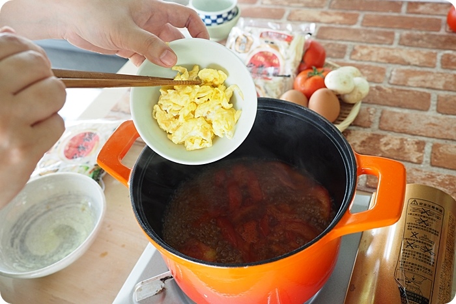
1. Is the white ceramic bowl located at 188,60's width bigger than 9 inches?
No.
2. Along the viewing direction, how far away is the scrambled egg located at 197,109 in inches? No need to be exact. Spell it out.
Twenty-four inches.
3. To pick up the scrambled egg located at 197,109, how wide is it across in inches? No need to be exact. Spell it out.
Three inches.
4. The white ceramic bowl located at 188,60 vs the wooden chopsticks, which is nearer the lens?
The wooden chopsticks.
